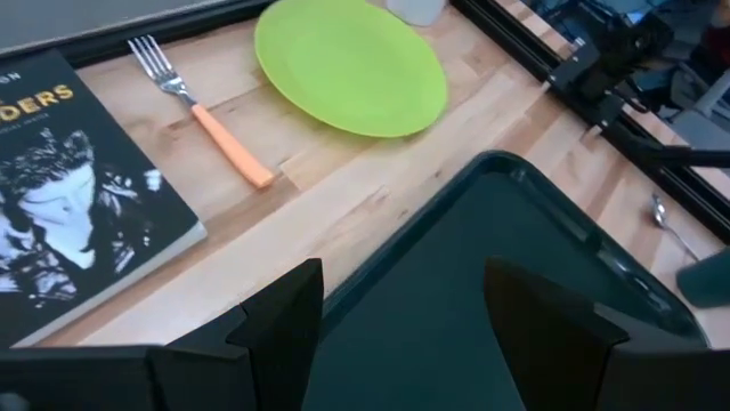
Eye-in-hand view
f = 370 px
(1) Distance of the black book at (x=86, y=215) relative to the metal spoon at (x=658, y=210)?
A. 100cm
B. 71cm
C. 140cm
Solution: B
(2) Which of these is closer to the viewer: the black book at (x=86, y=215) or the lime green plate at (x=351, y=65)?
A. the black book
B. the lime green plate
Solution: A
